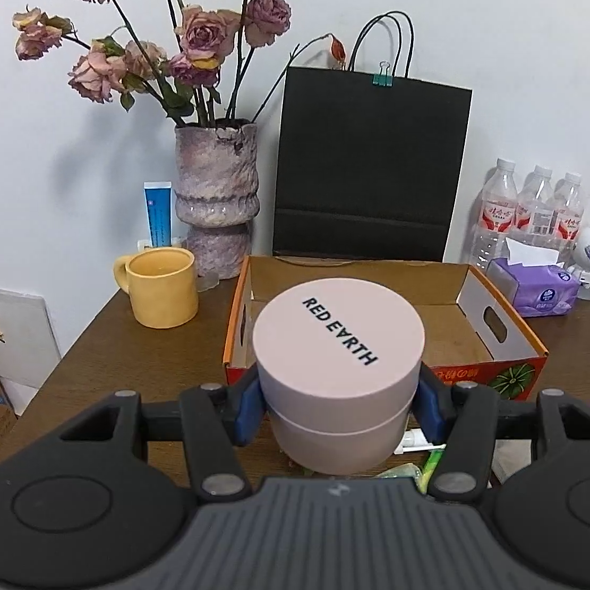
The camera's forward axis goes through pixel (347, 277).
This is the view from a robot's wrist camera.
1. Taking the camera as the origin, where is the yellow mug? Express it as x, y, z in centimeters along x right, y down, z forward.
(-22.9, 3.1, 45.7)
